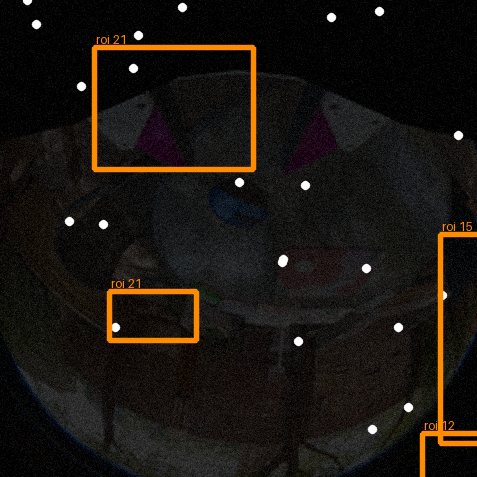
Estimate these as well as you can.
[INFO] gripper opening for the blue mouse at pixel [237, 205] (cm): 5.8
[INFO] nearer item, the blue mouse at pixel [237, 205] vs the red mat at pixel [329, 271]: blue mouse
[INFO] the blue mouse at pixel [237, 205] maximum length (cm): 8.7
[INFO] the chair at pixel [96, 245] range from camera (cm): 71.6
